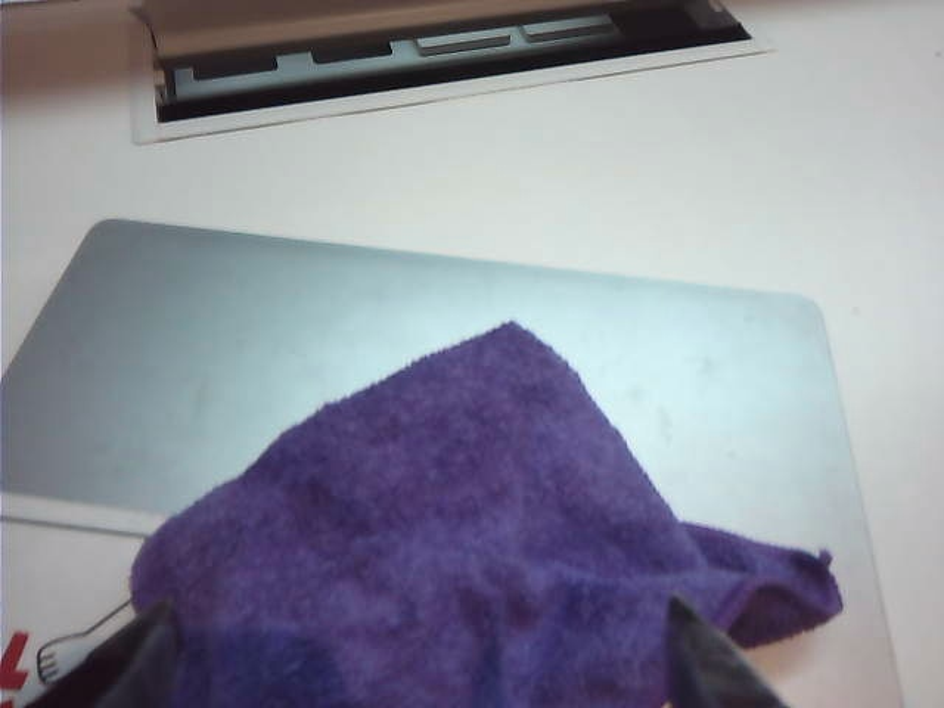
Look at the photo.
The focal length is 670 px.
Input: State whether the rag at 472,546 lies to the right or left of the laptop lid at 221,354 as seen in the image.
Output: right
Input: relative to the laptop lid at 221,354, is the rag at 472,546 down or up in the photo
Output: down
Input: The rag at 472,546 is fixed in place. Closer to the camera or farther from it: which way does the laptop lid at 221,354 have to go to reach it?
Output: closer
